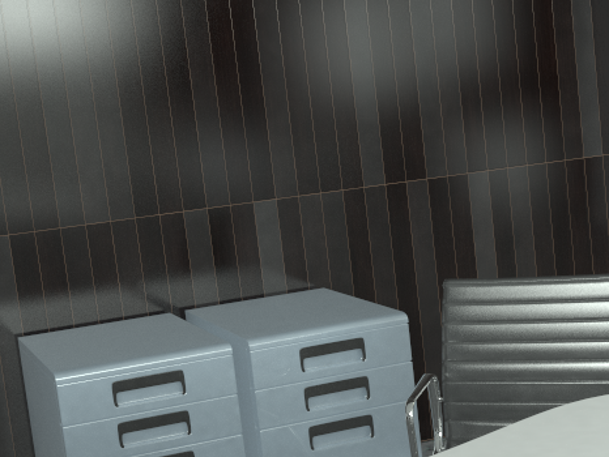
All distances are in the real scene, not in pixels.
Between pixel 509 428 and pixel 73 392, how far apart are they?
4.96ft

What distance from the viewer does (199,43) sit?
3502 mm

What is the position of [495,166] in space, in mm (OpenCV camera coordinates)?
(639, -209, 3947)

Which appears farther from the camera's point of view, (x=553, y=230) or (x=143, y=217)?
(x=553, y=230)

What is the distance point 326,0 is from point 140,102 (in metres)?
0.69

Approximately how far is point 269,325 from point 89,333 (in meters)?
0.53

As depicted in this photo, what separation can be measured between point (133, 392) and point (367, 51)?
4.64 ft

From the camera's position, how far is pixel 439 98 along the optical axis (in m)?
3.84

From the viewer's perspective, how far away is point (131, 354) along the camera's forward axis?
9.77 feet

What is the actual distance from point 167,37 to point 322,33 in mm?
508

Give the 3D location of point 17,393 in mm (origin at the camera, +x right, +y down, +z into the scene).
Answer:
(-848, 489, 3379)

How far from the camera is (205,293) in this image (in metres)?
3.58

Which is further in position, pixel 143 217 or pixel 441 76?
pixel 441 76

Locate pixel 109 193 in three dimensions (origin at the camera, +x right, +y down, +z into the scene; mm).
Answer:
(-583, -103, 3424)

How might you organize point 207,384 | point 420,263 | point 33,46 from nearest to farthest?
1. point 207,384
2. point 33,46
3. point 420,263

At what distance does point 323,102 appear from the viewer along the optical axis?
3679 mm

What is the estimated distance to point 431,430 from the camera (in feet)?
13.0

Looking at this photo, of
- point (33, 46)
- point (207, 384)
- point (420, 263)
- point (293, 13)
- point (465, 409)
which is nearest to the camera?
point (465, 409)

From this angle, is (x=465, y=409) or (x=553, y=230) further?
(x=553, y=230)

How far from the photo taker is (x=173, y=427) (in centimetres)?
299

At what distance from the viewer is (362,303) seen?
339 cm

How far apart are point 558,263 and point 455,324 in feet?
4.81

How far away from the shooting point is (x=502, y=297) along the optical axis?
106 inches
